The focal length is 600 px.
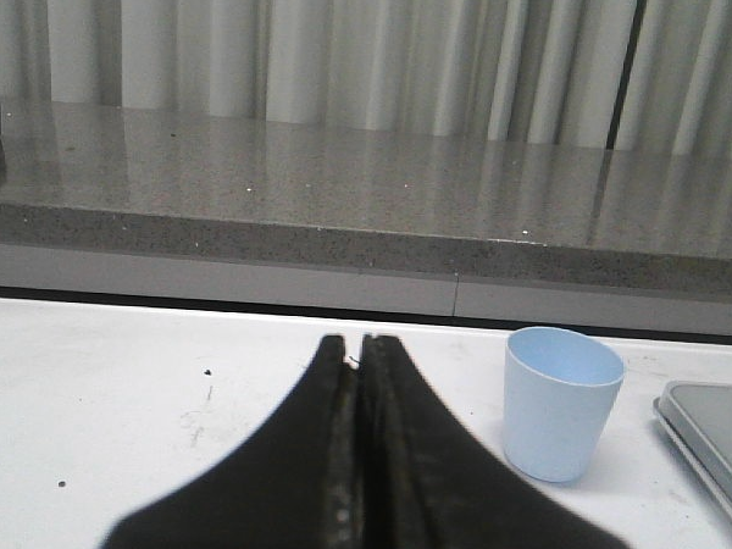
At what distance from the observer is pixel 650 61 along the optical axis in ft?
3.570

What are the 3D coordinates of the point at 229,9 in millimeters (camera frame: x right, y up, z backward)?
(-232, 453, -1013)

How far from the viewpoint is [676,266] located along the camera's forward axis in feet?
1.915

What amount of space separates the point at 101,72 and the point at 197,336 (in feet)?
2.455

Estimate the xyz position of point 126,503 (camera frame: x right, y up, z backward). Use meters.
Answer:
(-0.140, -0.133, -0.361)

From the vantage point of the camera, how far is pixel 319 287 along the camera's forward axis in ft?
1.960

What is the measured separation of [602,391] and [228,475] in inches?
13.81

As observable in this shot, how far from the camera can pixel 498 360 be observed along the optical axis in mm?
552

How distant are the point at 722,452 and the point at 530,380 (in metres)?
0.133

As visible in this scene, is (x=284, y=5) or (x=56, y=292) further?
(x=284, y=5)

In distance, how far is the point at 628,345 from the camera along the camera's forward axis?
23.58 inches

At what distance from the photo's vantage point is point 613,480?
0.420 m

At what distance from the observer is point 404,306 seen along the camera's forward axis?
2.001 ft

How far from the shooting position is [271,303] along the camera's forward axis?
1.984 feet

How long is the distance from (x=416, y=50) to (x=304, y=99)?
225mm

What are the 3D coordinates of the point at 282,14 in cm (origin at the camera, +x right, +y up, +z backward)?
(-14.3, 44.4, -101.1)

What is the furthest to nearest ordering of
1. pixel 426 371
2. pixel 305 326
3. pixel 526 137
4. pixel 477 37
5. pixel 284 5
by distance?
pixel 526 137, pixel 477 37, pixel 284 5, pixel 305 326, pixel 426 371

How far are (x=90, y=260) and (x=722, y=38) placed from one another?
110.4 centimetres

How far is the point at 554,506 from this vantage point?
0.064 m

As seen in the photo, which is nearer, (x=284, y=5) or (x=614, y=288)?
(x=614, y=288)

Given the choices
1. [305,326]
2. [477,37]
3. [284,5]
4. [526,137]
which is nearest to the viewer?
[305,326]

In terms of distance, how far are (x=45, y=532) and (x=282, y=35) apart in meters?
0.882

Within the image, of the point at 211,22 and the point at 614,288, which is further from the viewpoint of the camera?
the point at 211,22
